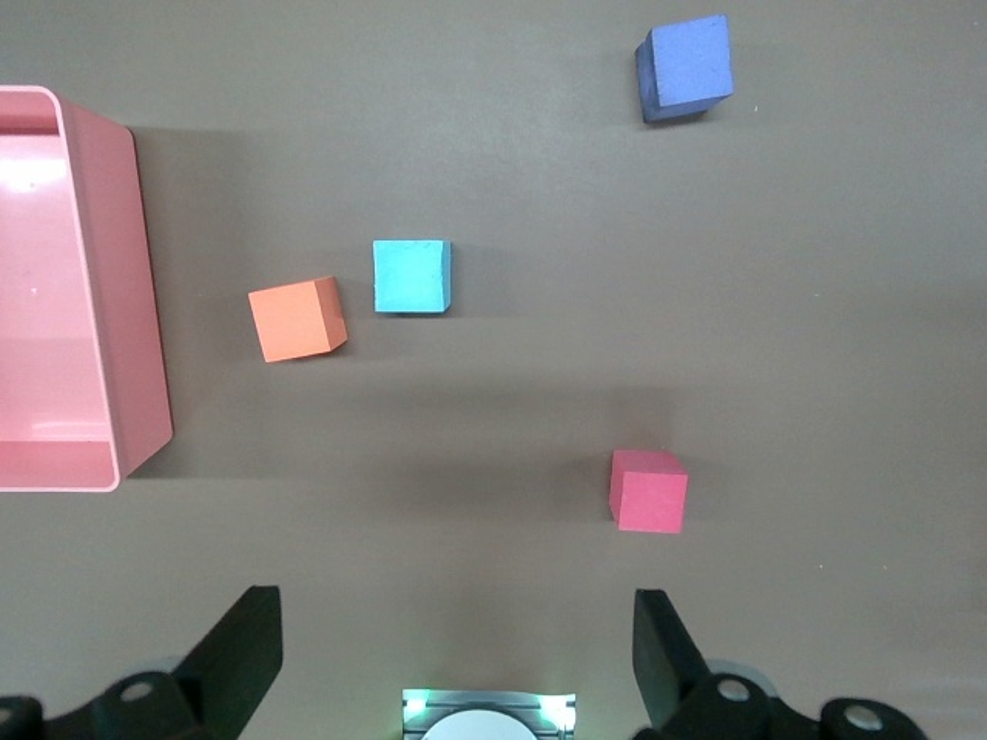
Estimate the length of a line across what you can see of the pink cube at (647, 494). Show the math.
Physical size ≈ 7.7 cm
Opposite edges: (645, 531), (651, 451)
Apparent size = sqrt((651 - 645)^2 + (531 - 451)^2) = 80 px
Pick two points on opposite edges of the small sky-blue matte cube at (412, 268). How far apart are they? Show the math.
Physical size ≈ 5.9 cm
Opposite edges: (412, 241), (412, 312)
Apparent size = 312 - 241 = 71 px
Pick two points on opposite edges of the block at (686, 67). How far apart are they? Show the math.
Physical size ≈ 7.3 cm
Opposite edges: (638, 76), (729, 61)
Apparent size = sqrt((729 - 638)^2 + (76 - 61)^2) = 92 px
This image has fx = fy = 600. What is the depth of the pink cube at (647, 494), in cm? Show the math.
Depth = focal length * physical size / apparent size = 600 * 7.7 / 80 = 57.8 cm
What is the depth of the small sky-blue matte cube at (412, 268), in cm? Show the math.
Depth = focal length * physical size / apparent size = 600 * 5.9 / 71 = 49.9 cm
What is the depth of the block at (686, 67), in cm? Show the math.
Depth = focal length * physical size / apparent size = 600 * 7.3 / 92 = 47.6 cm
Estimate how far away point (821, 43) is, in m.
0.511
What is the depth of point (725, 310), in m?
0.566
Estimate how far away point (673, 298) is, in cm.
56.4
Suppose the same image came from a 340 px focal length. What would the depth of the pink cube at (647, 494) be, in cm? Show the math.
Depth = focal length * physical size / apparent size = 340 * 7.7 / 80 = 32.7 cm
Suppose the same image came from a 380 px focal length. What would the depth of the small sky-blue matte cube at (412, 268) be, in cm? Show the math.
Depth = focal length * physical size / apparent size = 380 * 5.9 / 71 = 31.6 cm
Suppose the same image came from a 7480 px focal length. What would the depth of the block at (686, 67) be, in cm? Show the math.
Depth = focal length * physical size / apparent size = 7480 * 7.3 / 92 = 593.5 cm
